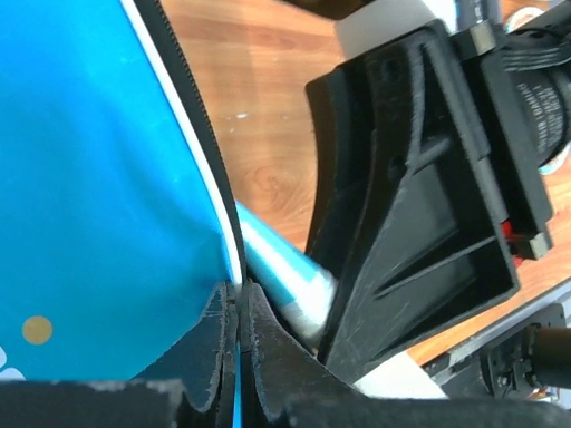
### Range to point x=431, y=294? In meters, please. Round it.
0.18 m

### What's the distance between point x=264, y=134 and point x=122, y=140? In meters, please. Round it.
0.19 m

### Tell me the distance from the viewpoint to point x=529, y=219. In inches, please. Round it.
7 in

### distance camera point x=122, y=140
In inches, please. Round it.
5 in

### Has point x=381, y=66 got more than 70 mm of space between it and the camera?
Yes

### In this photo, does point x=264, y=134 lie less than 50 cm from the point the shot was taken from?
Yes

